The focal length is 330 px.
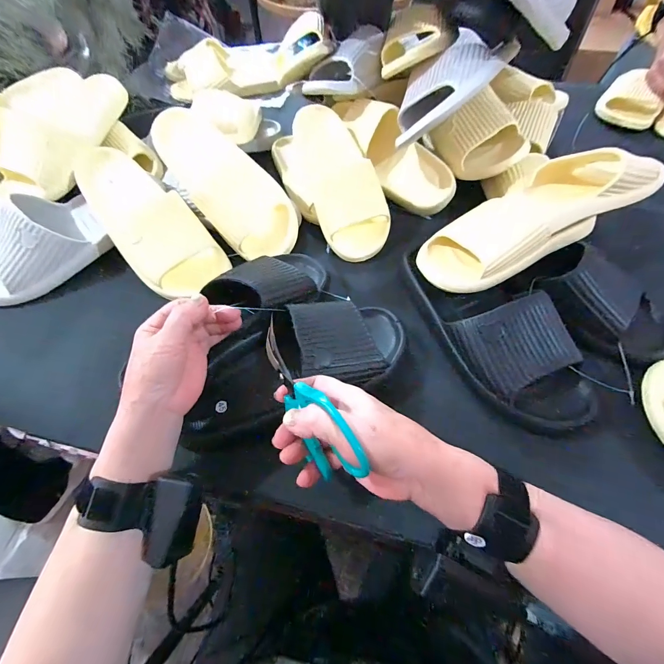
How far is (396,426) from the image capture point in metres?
0.234

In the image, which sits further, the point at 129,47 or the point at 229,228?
the point at 129,47

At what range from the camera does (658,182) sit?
1.398 ft

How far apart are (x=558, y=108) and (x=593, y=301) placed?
0.386 meters

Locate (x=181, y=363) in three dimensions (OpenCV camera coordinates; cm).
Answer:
(-13.1, 2.8, 28.7)

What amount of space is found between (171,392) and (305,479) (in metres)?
0.137

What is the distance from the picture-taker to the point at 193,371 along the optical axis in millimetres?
311

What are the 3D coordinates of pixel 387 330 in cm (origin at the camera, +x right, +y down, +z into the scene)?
(6.3, -0.1, 39.0)

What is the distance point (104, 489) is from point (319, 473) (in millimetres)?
172

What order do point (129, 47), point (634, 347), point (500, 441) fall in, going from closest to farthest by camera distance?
point (500, 441) → point (634, 347) → point (129, 47)

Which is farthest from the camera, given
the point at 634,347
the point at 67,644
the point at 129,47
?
the point at 129,47

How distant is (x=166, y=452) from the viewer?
0.960 feet

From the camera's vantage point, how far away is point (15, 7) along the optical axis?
1.954ft

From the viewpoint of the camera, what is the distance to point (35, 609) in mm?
232

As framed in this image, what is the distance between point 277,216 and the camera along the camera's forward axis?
461 mm

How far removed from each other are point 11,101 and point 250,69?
50.8 centimetres

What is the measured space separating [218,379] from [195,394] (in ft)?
0.141

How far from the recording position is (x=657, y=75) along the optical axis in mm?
633

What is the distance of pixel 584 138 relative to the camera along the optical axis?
0.749 meters

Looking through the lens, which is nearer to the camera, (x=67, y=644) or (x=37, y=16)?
(x=67, y=644)

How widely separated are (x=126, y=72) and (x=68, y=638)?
0.999m

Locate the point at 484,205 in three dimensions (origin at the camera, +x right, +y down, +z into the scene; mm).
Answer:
(196, -162, 437)
